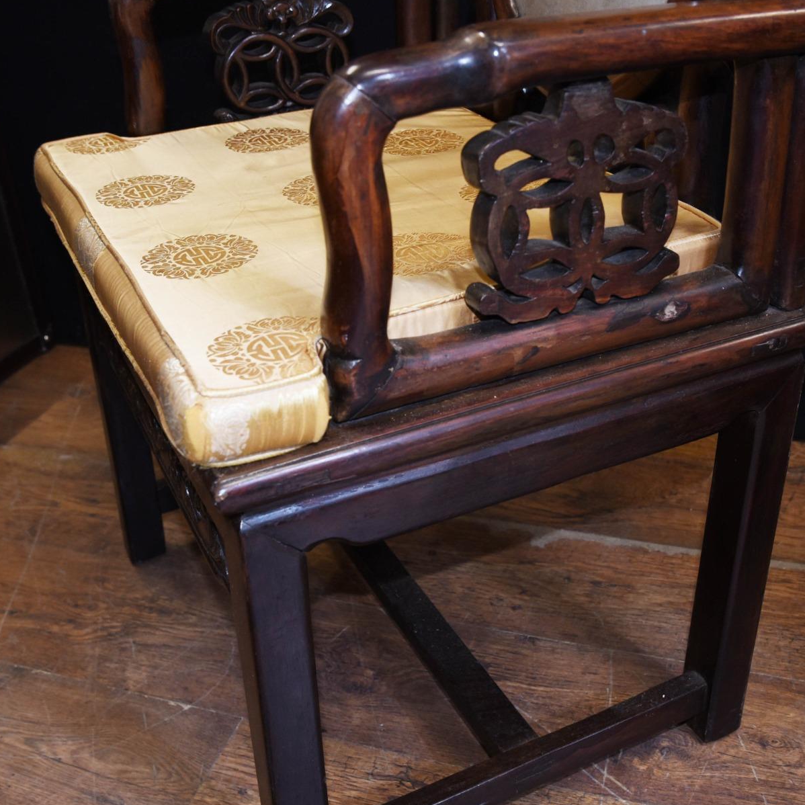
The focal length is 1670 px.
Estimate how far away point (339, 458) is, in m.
1.247
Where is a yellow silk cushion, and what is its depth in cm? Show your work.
Location: (262, 265)
Opposite edges: (85, 275), (713, 227)
Apparent size = √((713 - 85)² + (275 - 227)²) = 630 px
Real size ≈ 52.9 cm
Distance = focal length × real size / apparent size = 1670 × 52.9 / 630 = 140.2 cm
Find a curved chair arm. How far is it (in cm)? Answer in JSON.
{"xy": [539, 64], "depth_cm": 119.1}
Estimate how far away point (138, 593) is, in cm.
187.2
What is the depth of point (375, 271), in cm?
121.8
